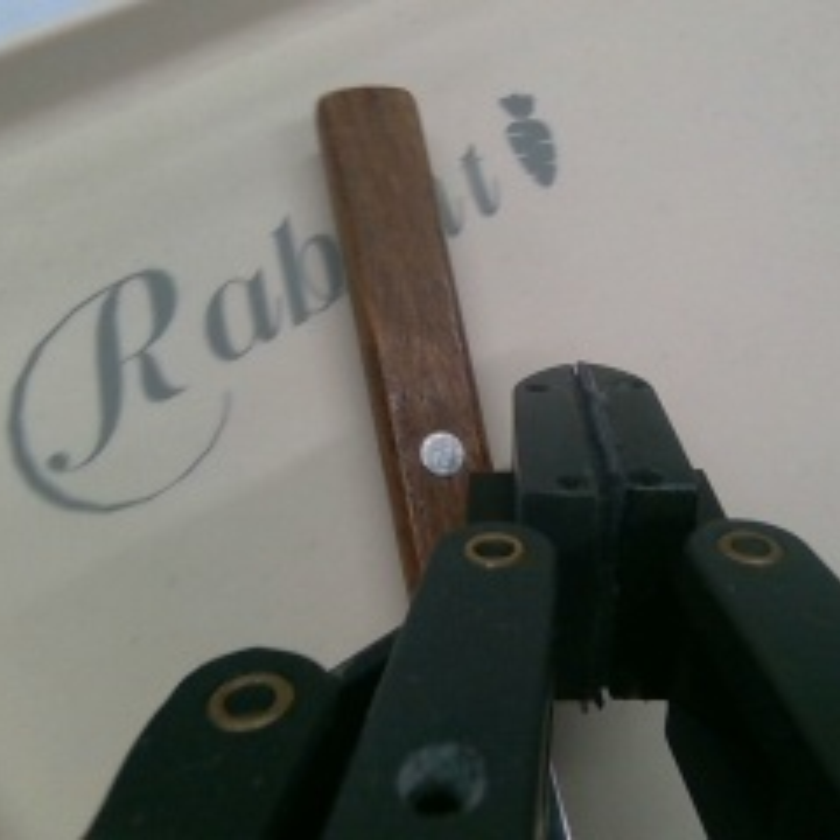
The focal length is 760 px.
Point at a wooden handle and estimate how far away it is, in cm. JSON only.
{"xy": [400, 288], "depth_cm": 11.2}
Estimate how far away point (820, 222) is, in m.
0.142
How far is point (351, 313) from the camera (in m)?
0.113
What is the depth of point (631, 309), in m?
0.129
